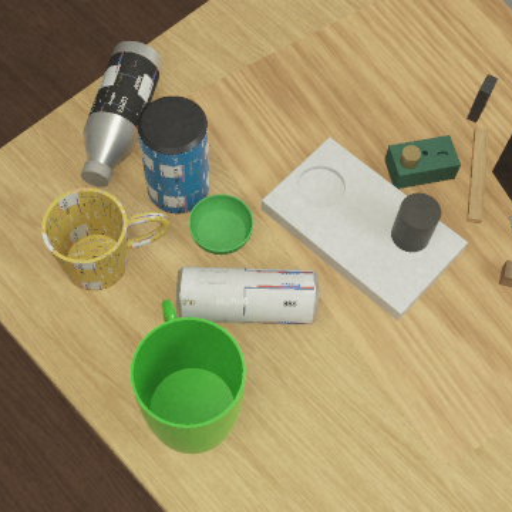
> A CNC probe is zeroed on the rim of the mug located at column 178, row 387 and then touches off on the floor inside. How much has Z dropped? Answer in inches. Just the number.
4.3
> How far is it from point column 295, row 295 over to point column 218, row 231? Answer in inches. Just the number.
4.9
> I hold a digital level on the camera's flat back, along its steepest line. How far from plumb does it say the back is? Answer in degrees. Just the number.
64
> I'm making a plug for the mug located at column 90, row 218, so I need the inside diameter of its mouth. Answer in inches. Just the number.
2.9
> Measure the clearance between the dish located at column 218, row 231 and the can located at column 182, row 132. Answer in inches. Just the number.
0.2
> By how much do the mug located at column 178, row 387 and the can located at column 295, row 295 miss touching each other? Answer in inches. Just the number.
0.4
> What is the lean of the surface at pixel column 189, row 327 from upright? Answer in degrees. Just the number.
1
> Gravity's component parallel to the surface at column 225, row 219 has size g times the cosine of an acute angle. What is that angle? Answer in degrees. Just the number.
90
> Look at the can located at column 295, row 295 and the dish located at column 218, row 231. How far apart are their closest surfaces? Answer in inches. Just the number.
0.8
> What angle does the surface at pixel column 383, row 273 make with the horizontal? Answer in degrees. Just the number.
0
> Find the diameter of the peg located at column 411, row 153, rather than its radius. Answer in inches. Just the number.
0.7
